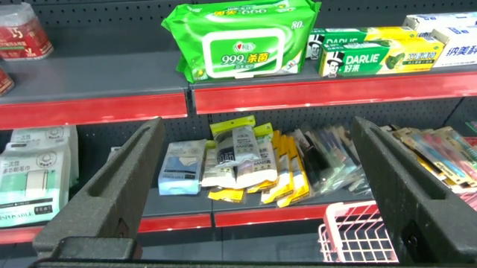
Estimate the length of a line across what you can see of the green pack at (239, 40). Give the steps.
Physical size ≈ 18.2 cm
Opposite edges: (177, 44), (308, 36)
Apparent size = √((308 - 177)² + (44 - 36)²) = 131 px
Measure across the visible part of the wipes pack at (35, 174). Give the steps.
Physical size ≈ 22.1 cm
Opposite edges: (35, 141), (35, 222)
Apparent size = 222 - 141 = 81 px
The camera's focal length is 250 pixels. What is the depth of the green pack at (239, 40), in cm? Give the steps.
Depth = focal length · physical size / apparent size = 250 · 18.2 / 131 = 34.7 cm
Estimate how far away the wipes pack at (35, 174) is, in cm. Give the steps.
Depth = focal length · physical size / apparent size = 250 · 22.1 / 81 = 68.2 cm
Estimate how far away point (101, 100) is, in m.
0.378
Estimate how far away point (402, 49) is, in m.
0.365
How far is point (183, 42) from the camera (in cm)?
33.3
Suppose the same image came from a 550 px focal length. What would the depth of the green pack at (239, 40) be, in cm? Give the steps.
Depth = focal length · physical size / apparent size = 550 · 18.2 / 131 = 76.4 cm
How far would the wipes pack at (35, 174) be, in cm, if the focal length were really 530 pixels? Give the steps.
Depth = focal length · physical size / apparent size = 530 · 22.1 / 81 = 144.6 cm
